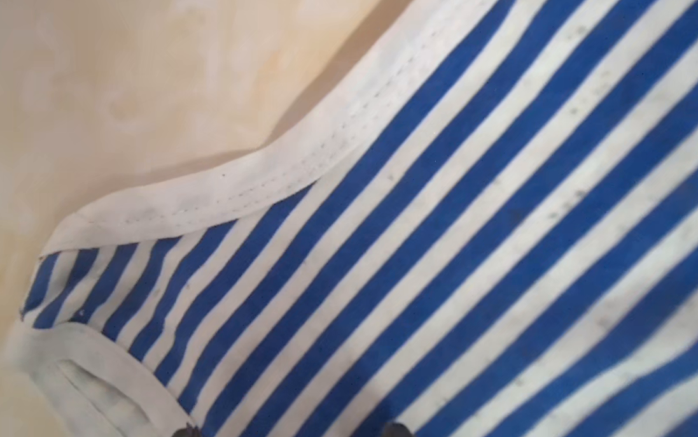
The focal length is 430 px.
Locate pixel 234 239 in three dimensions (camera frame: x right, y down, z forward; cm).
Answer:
(-2.8, 0.5, 10.1)

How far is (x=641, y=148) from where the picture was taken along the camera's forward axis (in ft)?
0.280

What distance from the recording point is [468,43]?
0.291ft

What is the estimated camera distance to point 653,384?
0.287ft

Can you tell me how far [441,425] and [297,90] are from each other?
0.076m

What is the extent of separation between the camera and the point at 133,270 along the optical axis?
0.354 ft

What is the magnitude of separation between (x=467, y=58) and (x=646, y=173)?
0.037 metres

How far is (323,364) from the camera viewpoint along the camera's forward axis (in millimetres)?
99

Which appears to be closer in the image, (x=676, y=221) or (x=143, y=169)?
(x=676, y=221)

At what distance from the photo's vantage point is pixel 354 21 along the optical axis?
96 mm

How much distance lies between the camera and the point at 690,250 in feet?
0.279

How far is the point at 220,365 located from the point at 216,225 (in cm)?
3.3

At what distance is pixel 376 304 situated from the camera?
0.314ft

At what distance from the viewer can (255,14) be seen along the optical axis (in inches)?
3.93

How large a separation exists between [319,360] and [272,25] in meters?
0.075

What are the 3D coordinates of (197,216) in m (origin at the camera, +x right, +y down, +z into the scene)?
(-0.038, -0.001, 0.102)

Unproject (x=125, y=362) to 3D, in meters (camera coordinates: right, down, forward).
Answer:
(-0.063, 0.037, 0.111)

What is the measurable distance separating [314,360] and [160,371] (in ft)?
0.144

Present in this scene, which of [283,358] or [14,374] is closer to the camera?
[283,358]
